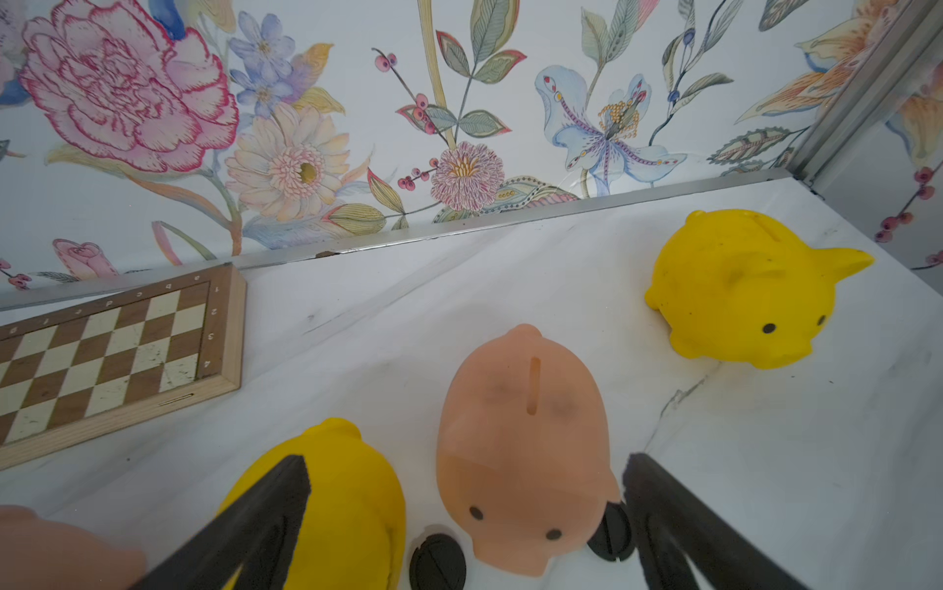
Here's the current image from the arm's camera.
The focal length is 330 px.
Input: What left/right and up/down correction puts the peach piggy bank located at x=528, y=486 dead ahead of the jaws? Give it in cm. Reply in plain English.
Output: That's 2.7 centimetres right and 5.3 centimetres down.
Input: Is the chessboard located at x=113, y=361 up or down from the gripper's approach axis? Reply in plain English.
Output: Move down.
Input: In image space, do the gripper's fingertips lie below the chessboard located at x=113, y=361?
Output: Yes.
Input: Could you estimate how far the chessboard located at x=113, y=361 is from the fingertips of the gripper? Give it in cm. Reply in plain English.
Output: About 34.2 centimetres from the chessboard located at x=113, y=361.
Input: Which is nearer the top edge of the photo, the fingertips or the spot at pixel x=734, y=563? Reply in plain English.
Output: The fingertips are nearer the top of the photo than the spot at pixel x=734, y=563.
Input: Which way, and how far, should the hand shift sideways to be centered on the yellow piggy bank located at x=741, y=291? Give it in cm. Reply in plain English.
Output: That's 17.9 centimetres right.
